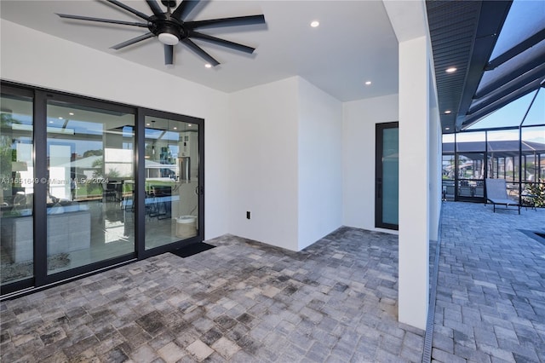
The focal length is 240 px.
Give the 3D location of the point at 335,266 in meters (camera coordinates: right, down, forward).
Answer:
(0.92, 1.25, 3.58)

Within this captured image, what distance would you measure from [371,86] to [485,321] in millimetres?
3877

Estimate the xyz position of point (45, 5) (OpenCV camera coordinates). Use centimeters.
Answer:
(-219, -170, 235)

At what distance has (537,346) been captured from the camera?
2000 millimetres

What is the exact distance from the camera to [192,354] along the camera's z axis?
191cm

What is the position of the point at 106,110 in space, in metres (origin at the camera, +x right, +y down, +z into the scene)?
(-2.38, -1.02, 3.49)

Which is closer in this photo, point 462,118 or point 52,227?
point 52,227

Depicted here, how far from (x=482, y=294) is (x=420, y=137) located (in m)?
2.13

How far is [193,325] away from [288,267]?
159cm

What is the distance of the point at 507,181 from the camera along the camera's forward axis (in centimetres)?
891

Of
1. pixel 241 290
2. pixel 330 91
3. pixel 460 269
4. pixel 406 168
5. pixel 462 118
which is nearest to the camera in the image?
pixel 406 168

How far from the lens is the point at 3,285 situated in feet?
8.95

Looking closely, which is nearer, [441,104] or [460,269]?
[460,269]

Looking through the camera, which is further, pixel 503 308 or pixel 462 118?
pixel 462 118

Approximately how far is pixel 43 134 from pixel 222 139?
276cm

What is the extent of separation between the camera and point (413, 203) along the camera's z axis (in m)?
2.21

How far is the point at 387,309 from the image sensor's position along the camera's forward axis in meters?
2.50

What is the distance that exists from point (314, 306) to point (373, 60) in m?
3.33

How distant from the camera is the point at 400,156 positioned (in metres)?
2.27

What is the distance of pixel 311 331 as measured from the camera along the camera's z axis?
218cm

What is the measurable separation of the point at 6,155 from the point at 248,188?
3.33m

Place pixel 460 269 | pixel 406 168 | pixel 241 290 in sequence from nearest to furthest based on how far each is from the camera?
pixel 406 168
pixel 241 290
pixel 460 269

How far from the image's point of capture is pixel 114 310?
8.13 feet
